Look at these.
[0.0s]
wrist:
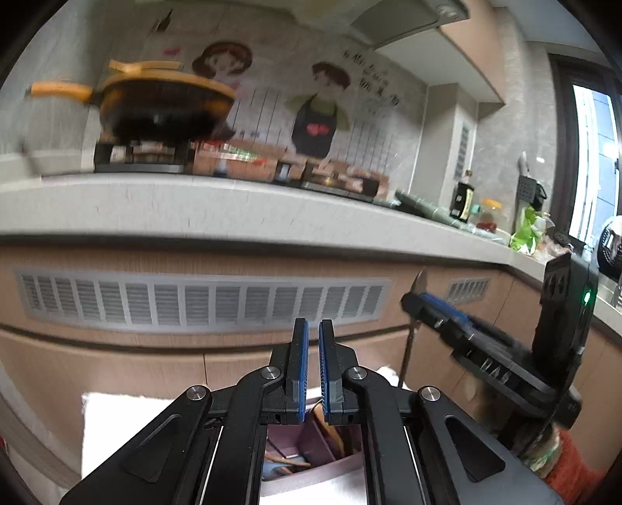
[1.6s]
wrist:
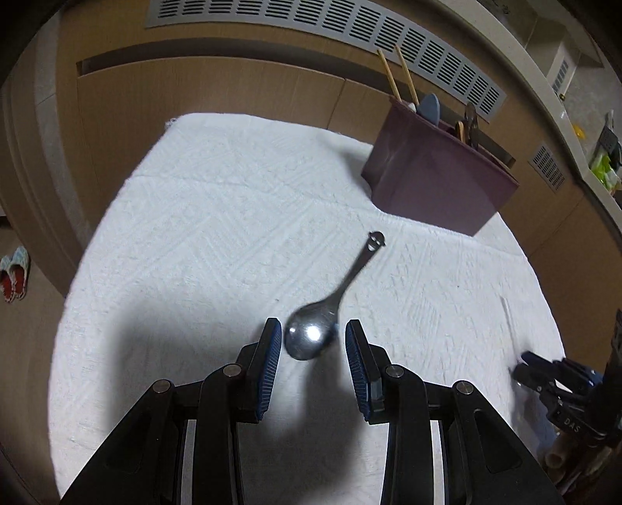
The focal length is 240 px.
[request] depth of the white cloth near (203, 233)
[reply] approximately 6.1 inches
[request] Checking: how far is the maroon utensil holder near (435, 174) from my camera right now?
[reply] approximately 7.7 inches
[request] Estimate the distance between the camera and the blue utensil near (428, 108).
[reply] approximately 5.9 inches
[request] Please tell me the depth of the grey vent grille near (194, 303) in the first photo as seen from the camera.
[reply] approximately 10.1 inches
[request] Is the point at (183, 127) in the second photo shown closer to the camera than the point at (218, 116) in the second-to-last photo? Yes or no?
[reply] yes
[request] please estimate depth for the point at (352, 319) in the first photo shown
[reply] approximately 14.8 inches
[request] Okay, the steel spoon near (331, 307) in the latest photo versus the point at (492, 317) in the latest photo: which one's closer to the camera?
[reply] the steel spoon near (331, 307) in the latest photo
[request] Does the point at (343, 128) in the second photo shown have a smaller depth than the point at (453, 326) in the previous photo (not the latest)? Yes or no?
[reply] no
